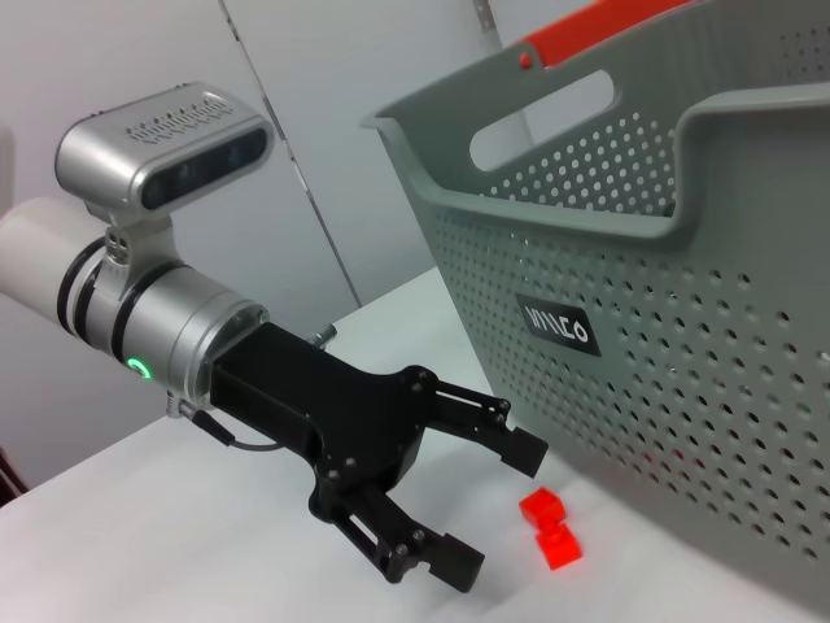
<question>To hold on to the red block at (542, 509) with a single half-width crop, which side should I cut away, right or left?</question>
<answer>left</answer>
<question>If someone looks at a mirrored copy of this photo, which side, right or left, should they search for the grey-green storage bin at (684, 395)?</question>
<answer>left</answer>
<question>Which side of the red block at (542, 509) do I nudge, left or right, so it ends up farther from the middle of the image?</question>
<answer>left</answer>
